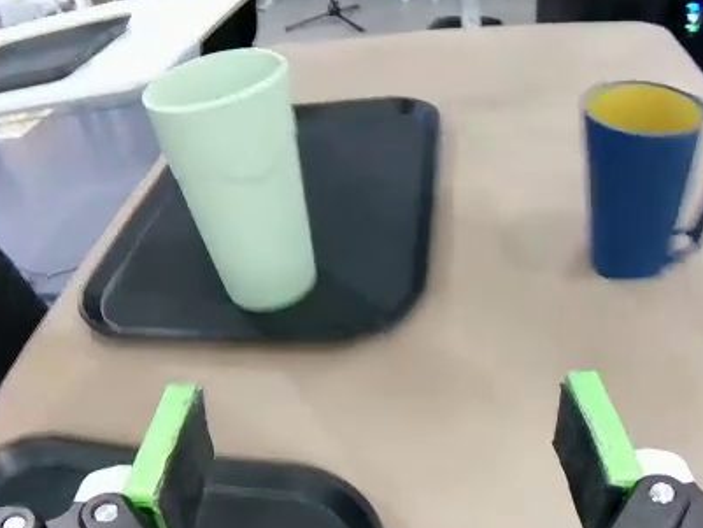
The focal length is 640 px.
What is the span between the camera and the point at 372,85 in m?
0.719

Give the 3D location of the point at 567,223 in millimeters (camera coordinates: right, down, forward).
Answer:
(163, -29, 462)

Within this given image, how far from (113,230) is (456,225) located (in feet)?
0.970

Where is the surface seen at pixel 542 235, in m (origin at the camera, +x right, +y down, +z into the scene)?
(0.142, -0.020, 0.457)

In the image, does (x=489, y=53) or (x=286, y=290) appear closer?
(x=286, y=290)

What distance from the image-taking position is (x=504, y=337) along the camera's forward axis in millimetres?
385

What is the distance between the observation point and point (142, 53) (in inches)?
39.61

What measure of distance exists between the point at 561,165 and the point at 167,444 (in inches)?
18.85

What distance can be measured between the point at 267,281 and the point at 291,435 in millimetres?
112

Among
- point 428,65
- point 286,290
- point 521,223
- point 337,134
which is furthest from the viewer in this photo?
point 428,65

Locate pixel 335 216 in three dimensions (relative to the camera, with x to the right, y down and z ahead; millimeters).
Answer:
(-13, -38, 511)

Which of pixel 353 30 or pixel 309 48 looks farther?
pixel 353 30

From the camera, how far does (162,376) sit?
1.323ft

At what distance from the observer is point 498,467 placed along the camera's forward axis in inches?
12.40

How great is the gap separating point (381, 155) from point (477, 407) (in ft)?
0.972

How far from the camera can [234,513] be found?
1.034 feet

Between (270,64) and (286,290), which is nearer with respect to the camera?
(270,64)

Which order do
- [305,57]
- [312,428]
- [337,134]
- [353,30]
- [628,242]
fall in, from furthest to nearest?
[353,30]
[305,57]
[337,134]
[628,242]
[312,428]

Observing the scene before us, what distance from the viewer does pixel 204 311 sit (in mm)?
444

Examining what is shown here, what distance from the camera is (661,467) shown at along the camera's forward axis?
0.323 ft

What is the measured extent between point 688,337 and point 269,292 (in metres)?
0.275

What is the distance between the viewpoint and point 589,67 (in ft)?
2.226

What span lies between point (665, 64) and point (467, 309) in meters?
0.476
